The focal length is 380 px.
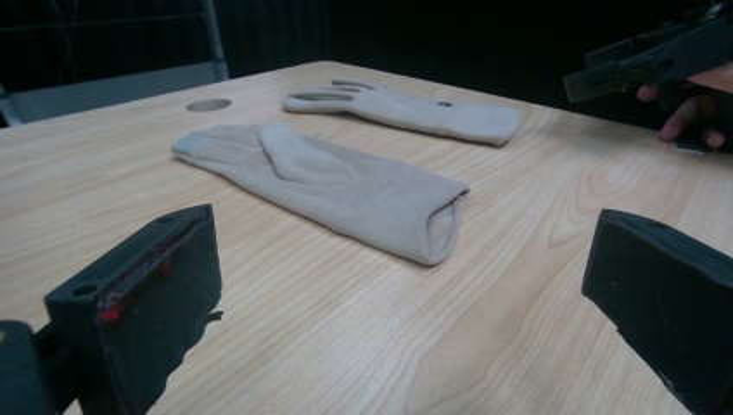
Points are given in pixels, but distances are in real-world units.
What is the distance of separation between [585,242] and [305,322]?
0.530 feet

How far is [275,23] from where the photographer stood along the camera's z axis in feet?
4.897

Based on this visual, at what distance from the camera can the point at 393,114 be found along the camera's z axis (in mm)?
365

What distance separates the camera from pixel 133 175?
0.287 meters

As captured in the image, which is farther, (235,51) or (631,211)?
(235,51)

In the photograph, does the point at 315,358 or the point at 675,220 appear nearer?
the point at 315,358

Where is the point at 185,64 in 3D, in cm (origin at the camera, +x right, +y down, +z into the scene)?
(-68.5, -54.2, 141.3)

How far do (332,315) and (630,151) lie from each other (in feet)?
0.969

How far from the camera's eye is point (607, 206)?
9.57 inches

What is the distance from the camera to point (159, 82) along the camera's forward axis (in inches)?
53.22

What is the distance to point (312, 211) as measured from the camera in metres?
0.242

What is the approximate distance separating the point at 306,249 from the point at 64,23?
1.440 metres

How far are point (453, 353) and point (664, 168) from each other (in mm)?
254

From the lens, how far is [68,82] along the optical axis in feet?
4.005

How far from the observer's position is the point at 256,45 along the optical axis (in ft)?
5.012

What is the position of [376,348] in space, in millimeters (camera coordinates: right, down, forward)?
(4, 58, 156)

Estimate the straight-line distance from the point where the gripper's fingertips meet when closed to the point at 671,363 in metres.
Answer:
0.068

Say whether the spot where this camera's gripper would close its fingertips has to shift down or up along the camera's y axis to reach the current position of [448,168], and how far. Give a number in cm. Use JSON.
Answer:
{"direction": "up", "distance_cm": 3.8}

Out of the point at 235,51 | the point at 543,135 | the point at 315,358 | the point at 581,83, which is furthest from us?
the point at 235,51

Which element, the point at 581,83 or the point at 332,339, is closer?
the point at 332,339

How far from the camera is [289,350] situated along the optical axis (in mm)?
155

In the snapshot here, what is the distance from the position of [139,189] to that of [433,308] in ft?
0.740

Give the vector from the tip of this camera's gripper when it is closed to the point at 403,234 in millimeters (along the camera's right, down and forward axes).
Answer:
(12, 8, 107)

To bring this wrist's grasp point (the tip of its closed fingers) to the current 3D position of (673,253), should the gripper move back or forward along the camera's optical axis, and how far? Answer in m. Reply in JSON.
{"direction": "back", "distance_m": 0.045}

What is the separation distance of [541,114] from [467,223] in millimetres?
230

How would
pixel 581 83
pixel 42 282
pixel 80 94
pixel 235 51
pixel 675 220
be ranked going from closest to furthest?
pixel 42 282 → pixel 675 220 → pixel 581 83 → pixel 80 94 → pixel 235 51

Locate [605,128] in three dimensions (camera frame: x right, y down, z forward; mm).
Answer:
(230, -76, 359)
